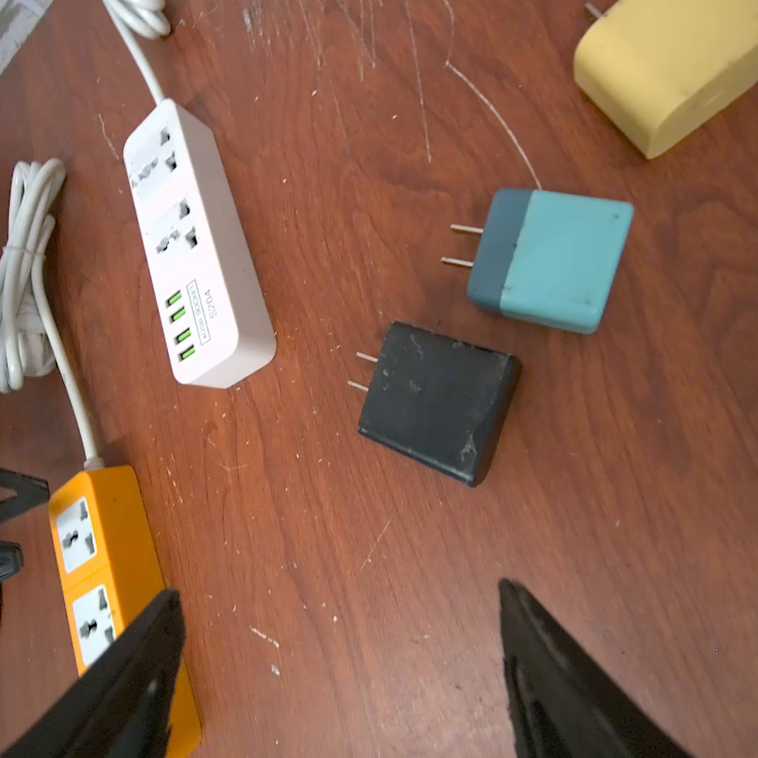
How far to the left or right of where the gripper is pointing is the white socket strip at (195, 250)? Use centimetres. 8.3 cm to the left
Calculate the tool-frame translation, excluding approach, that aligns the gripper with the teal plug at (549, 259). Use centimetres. 6.6 cm to the right / 5.6 cm up
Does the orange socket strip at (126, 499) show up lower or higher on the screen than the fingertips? higher
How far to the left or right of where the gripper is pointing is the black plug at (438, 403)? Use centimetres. 3.1 cm to the right
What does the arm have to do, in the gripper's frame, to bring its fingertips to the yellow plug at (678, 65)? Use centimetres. 10.0 cm to the right / 10.9 cm up / 9.5 cm forward
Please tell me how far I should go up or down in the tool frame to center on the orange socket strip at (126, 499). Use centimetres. 9.6 cm down
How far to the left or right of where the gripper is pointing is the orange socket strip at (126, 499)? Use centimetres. 14.1 cm to the left
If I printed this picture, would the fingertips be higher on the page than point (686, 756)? yes
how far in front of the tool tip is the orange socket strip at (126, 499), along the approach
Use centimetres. around 14.1 cm
